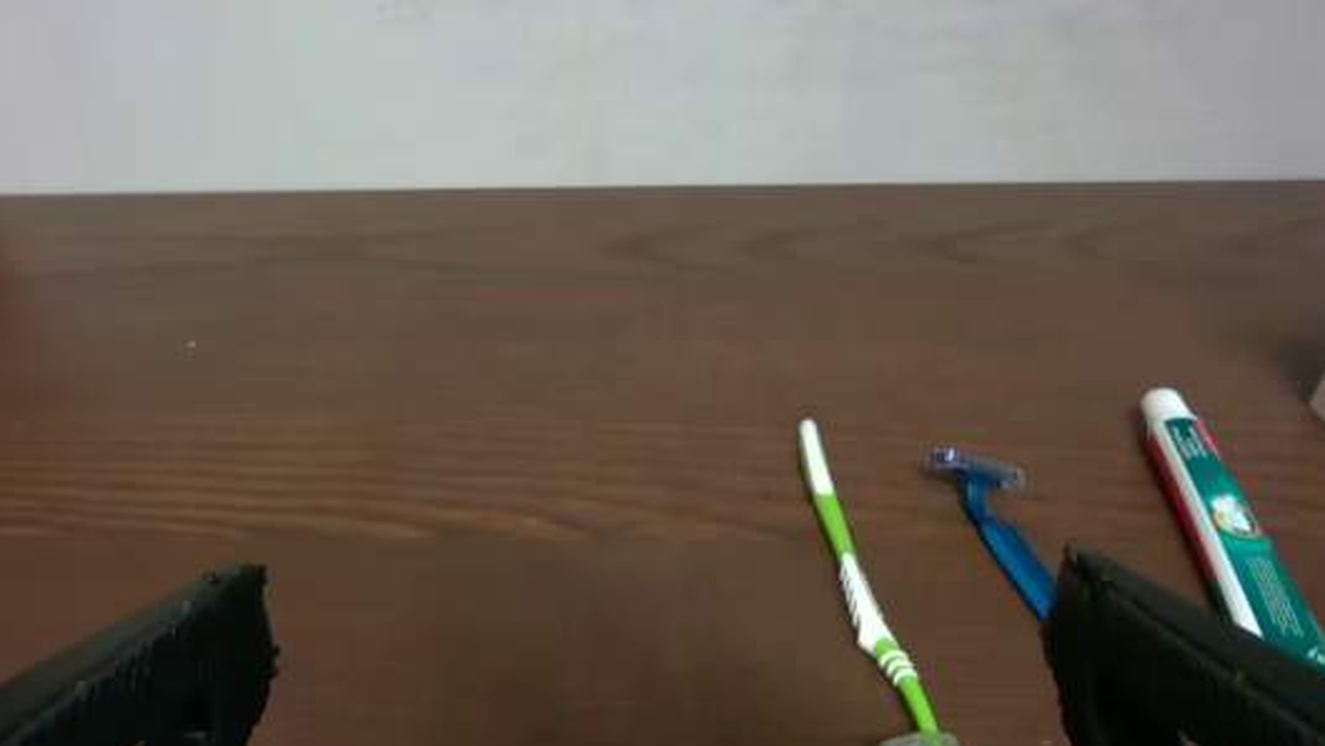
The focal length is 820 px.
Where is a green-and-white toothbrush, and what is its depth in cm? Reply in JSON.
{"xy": [872, 624], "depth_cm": 27.3}
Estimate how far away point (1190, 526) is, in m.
0.304
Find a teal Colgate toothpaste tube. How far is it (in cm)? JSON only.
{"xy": [1241, 562], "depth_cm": 28.1}
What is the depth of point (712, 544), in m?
0.316
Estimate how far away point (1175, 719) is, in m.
0.073
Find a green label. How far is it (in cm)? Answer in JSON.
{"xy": [1291, 627], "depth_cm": 26.3}
